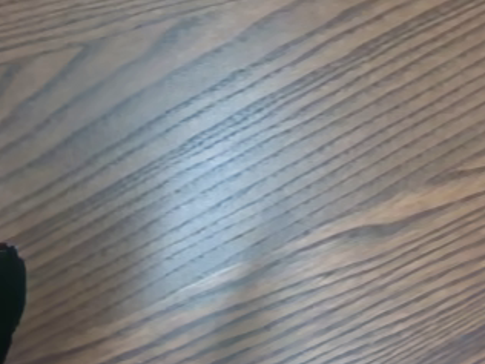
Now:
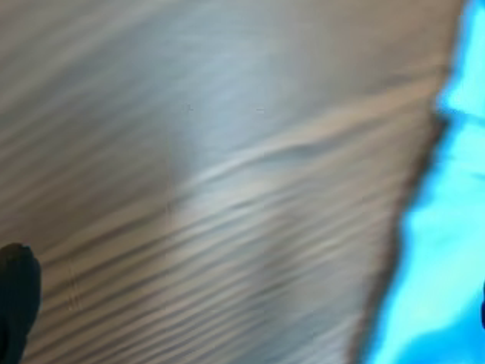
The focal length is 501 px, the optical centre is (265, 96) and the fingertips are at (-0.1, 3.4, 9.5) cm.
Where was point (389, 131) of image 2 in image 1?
[452, 218]
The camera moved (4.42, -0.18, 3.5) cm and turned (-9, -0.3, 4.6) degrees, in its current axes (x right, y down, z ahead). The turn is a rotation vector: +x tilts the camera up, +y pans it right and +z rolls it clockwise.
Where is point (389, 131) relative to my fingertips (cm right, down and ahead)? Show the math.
Same point in image 1: (452, 218)
Lens distortion: small
Without the rotation = (452, 218) rotated by (9, 0.3, -4.6) degrees = (457, 122)
Parallax in x = 457 − 389 = 68 px
Pixels from centre = 457 − 265 = 192 px
Depth = (focal length × move right − pixels from centre × move ahead) ÷ parallax = (501 × 4.42 − 192 × 3.5) ÷ 68 = (2214.42 − 672) ÷ 68 = 1542.42 ÷ 68 = 22.7 cm
Right of the camera = (x − centre x) × depth ÷ focal length = (389 − 265) × 22.7 ÷ 501 = 5.6 cm
Down from the camera = (y − centre y) × depth ÷ focal length = (131 − 96) × 22.7 ÷ 501 = 1.6 cm
Offset = (right, down, depth) − fingertips = (5.6, 1.6, 22.7) − (-0.1, 3.4, 9.5) = (5.7, -1.8, 13.2) cm
Between the fingers? no
